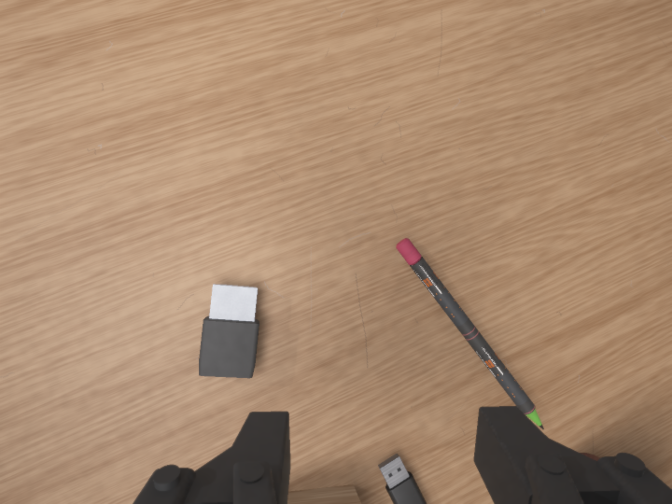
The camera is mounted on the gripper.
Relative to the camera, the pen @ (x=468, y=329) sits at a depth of 221 mm.
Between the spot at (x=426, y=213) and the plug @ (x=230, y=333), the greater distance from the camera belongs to the spot at (x=426, y=213).
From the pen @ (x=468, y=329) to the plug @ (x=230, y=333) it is 123 mm.
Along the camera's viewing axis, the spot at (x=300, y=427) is 211 mm out.
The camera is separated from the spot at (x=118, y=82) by 199 mm.
